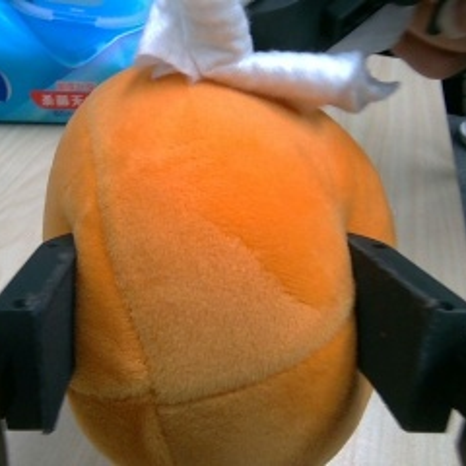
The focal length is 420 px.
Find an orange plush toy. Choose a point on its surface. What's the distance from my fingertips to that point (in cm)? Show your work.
Where the fingertips would meet: at (208, 261), depth ≈ 11.4 cm
Orange plush toy: at (214, 189), depth ≈ 7.7 cm
Forward = object depth - fingertip depth = 7.7 - 11.4 = -3.7 cm
Right of the fingertips ≈ -0.2 cm
Down from the fingertips ≈ -1.5 cm
Total distance = √(forward² + right² + down²) = √((-3.7)² + (-0.2)² + (-1.5)²) = 4.0 cm
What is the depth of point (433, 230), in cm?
24.1
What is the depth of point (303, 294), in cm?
7.6
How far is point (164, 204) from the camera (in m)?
0.077
